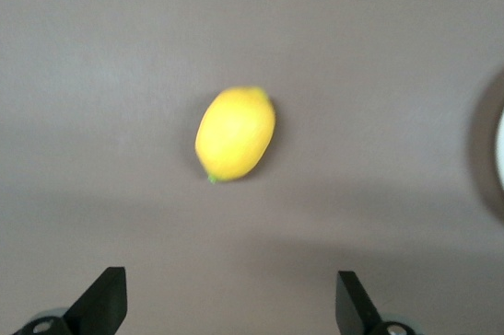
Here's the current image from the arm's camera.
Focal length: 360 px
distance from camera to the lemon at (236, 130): 11 inches
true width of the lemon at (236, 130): 2 inches
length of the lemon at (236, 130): 4 inches
